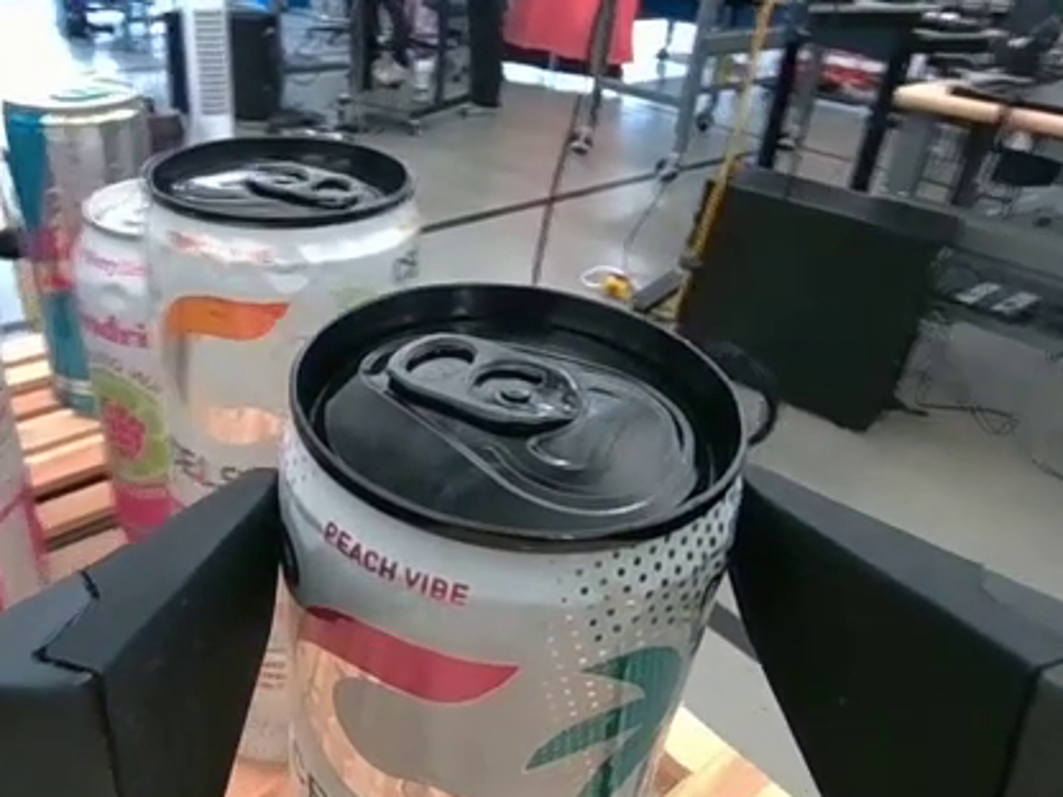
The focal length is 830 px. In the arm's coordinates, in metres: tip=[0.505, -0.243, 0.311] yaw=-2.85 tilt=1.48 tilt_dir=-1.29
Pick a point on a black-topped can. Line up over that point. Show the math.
Black-topped can: pixel (502, 527)
Where the gripper would land: (511, 493)
Error right in the image ≈ -0.004 m
Error up in the image ≈ -0.027 m
Image right, in the arm's axes = (cos(yaw), sin(yaw)) = (cos(-2.85), sin(-2.85)) = (-0.958, -0.287)
Image up, in the arm's axes = (-sin(yaw), cos(yaw)) = (0.287, -0.958)
Move = error right · image right + error up · image up = -0.004 · (-0.958, -0.287) + (-0.027) · (0.287, -0.958) = (-0.004, 0.027) m
Target = tip + move = (0.505, -0.243) + (-0.004, 0.027) = (0.501, -0.216) m
Distance to move = √((-0.004)² + 0.027²) = 0.027 m
Lined up already (within 0.02 m)? 0.027 ≥ 0.02, so no
